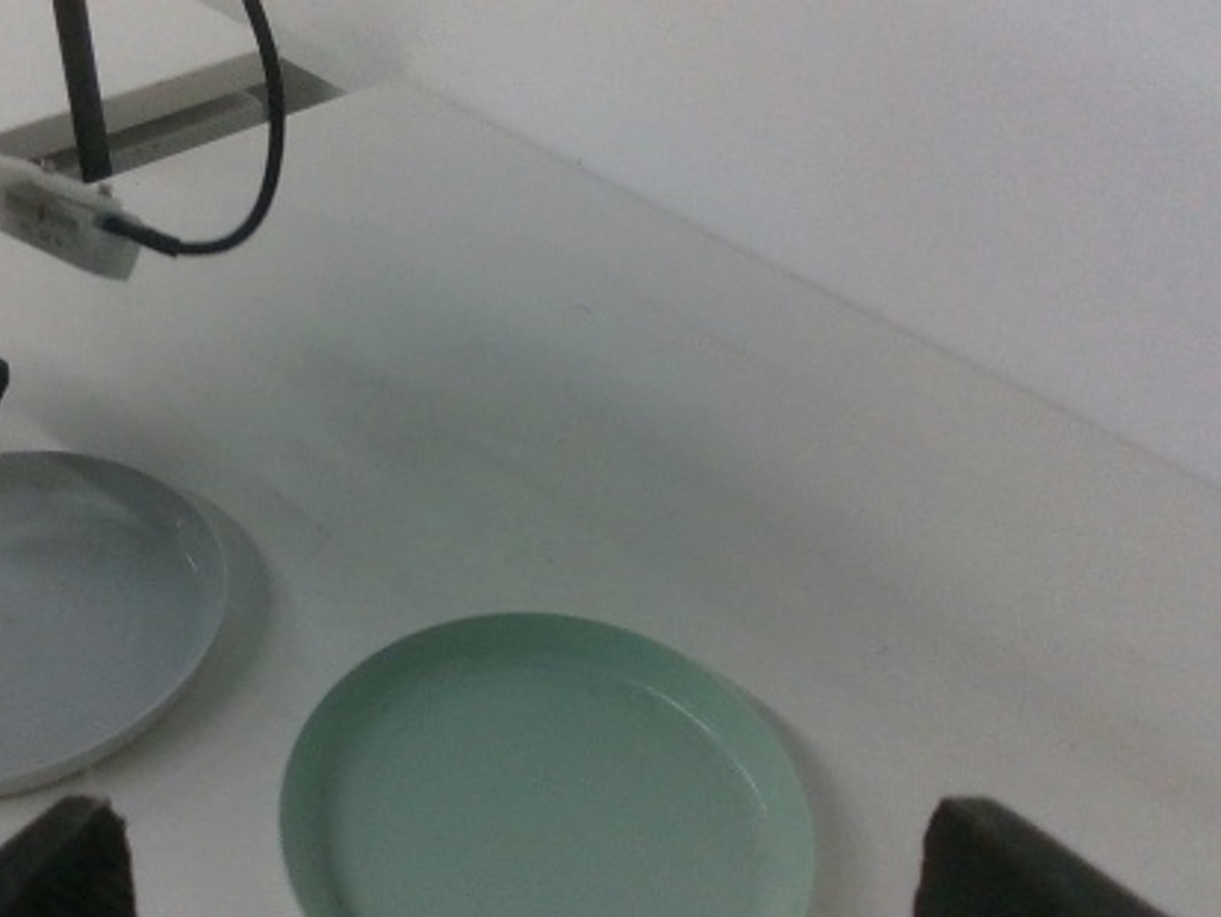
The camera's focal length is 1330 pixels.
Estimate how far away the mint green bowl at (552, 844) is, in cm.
45.2
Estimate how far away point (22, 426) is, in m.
0.634
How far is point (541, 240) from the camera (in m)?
0.773
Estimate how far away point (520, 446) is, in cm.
63.0
